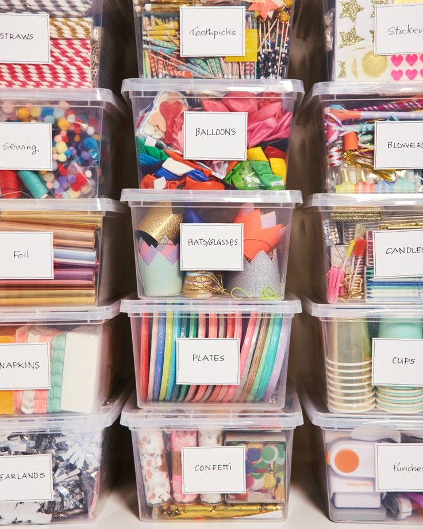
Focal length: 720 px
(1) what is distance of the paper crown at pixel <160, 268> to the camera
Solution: about 1095 millimetres
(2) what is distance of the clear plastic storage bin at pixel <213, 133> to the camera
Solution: about 1069 millimetres
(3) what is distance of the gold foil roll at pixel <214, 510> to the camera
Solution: about 1109 millimetres
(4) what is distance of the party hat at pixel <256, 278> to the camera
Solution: about 1098 millimetres
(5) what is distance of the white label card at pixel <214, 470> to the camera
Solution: about 1089 millimetres
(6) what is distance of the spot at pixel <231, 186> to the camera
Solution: about 1096 millimetres
